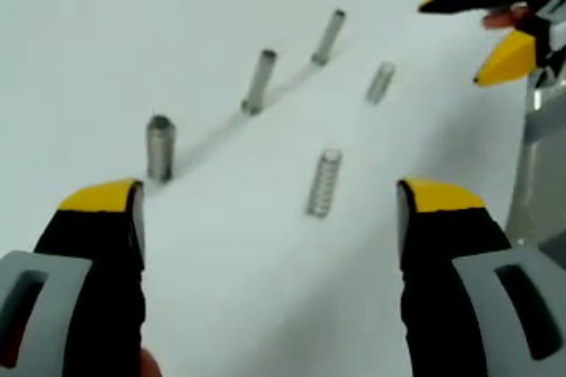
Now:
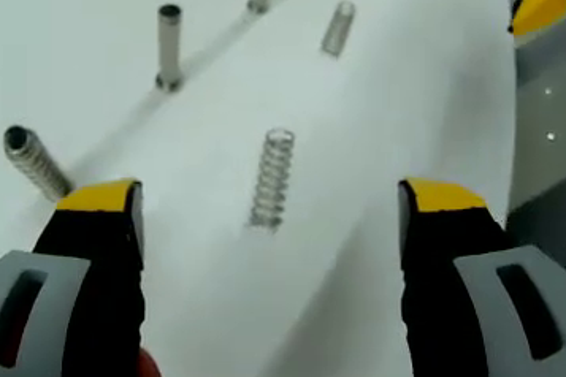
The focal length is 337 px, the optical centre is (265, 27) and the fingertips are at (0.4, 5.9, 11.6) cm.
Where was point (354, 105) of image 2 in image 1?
[387, 142]
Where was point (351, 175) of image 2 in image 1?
[379, 195]
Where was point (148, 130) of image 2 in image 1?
[231, 142]
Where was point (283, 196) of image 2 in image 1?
[328, 206]
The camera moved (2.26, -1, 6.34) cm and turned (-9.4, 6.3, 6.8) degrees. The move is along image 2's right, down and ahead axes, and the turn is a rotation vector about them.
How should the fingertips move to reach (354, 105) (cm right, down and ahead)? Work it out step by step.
Match in image 1: (387, 142)
Lens distortion: too large to triangulate
Depth by eye ≈ 21.0 cm
Right of the camera ≈ 5.8 cm
Down from the camera ≈ 5.1 cm
From the fingertips = (right, down, depth) − fingertips = (5.8, 5.1, 21.0) − (0.4, 5.9, 11.6) = (5.4, -0.8, 9.4) cm
Between the fingers? no
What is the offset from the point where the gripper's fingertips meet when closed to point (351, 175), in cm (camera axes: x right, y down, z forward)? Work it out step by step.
Match in image 1: (379, 195)
Lens distortion: too large to triangulate
Depth by eye ≈ 17.3 cm
Right of the camera ≈ 4.8 cm
Down from the camera ≈ 8.4 cm
From the fingertips = (right, down, depth) − fingertips = (4.8, 8.4, 17.3) − (0.4, 5.9, 11.6) = (4.4, 2.5, 5.7) cm
Between the fingers? no
